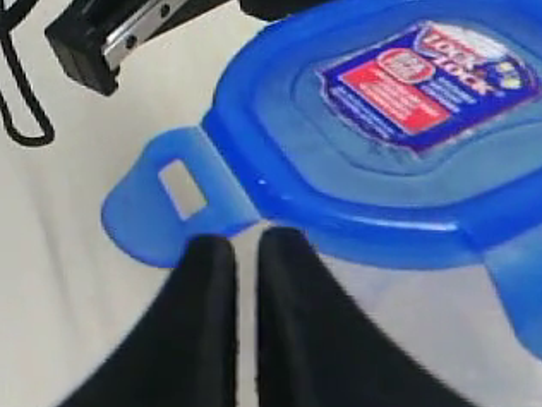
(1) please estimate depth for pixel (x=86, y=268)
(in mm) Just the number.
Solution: 431
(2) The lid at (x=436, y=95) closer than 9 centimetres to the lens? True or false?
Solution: False
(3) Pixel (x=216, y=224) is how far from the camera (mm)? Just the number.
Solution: 157
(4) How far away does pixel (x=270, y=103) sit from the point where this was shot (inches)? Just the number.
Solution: 7.0
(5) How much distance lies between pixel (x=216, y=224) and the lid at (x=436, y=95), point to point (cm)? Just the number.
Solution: 5.3
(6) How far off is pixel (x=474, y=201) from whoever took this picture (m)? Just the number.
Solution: 0.148
